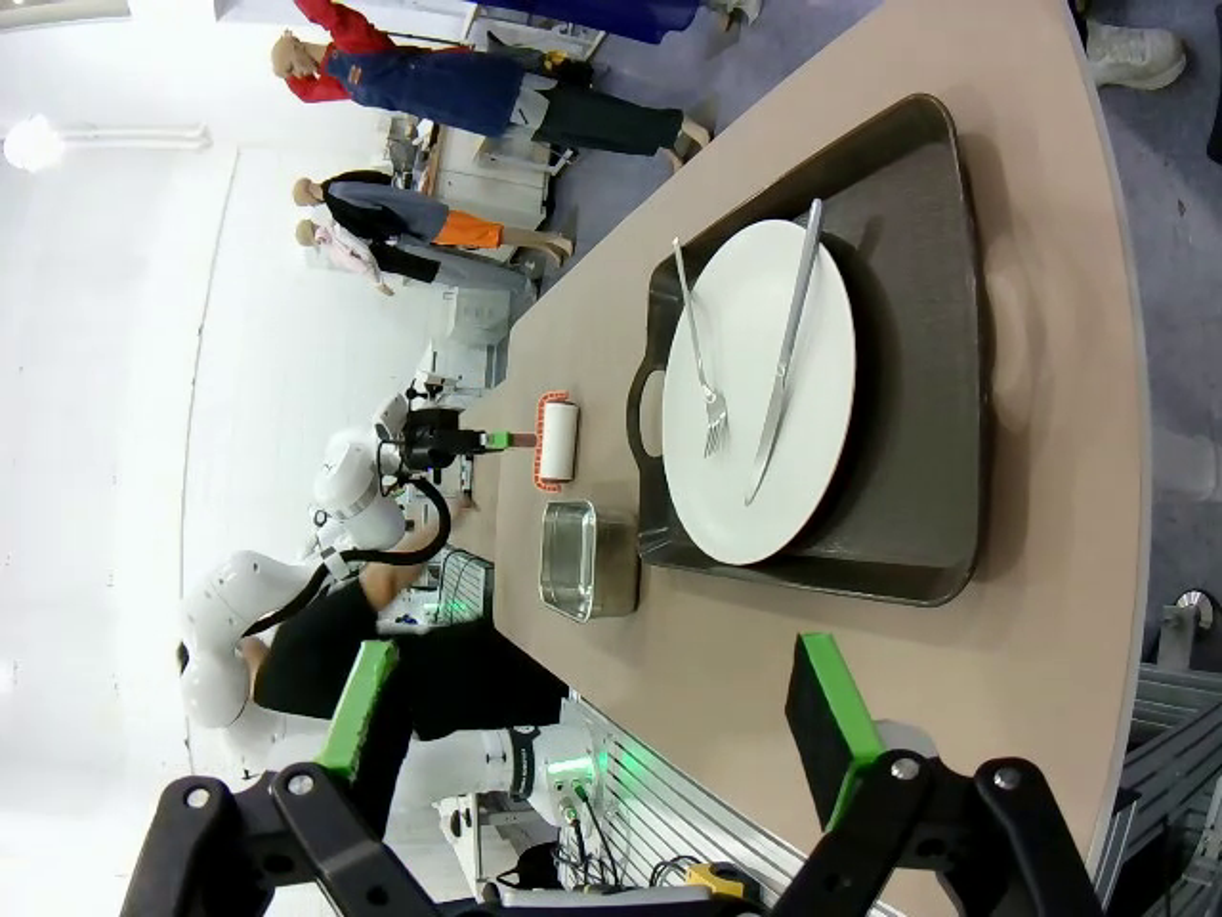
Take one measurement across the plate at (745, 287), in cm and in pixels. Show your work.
Real span ≈ 25.4 cm
Opposite edges: (737, 564), (779, 223)
Span in the image = √((779 − 737)² + (564 − 223)²) = 344 px
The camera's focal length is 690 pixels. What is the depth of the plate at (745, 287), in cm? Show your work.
Distance = focal length × real span ÷ span in the image = 690 × 25.4 ÷ 344 = 50.9 cm
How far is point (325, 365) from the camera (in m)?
5.259
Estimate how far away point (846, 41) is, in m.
0.439
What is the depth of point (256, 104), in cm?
449.2
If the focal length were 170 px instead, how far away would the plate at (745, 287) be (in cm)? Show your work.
Distance = focal length × real span ÷ span in the image = 170 × 25.4 ÷ 344 = 12.6 cm
